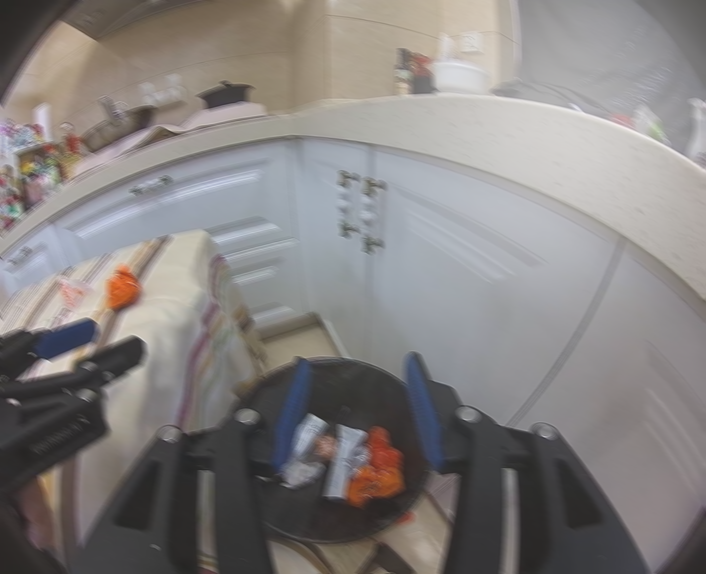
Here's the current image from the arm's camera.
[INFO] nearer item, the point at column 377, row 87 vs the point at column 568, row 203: The point at column 568, row 203
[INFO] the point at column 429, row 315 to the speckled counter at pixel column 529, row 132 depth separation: 0.23 meters
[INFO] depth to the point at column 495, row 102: 0.13 meters
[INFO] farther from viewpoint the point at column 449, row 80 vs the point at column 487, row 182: The point at column 449, row 80
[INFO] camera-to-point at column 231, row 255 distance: 0.75 meters
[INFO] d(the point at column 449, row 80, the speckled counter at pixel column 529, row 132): 0.67 meters
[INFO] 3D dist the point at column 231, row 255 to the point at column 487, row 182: 0.73 meters
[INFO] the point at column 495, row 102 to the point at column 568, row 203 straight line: 0.09 meters
